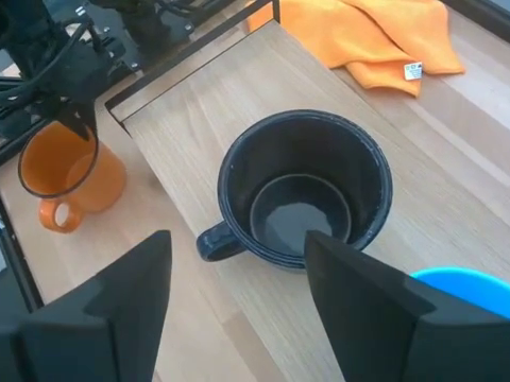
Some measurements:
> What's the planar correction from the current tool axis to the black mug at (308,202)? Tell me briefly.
Shift 6.6 centimeters right and 5.0 centimeters down.
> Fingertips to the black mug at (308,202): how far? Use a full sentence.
From the fingertips, the distance to the black mug at (308,202) comes to 18.1 centimeters.
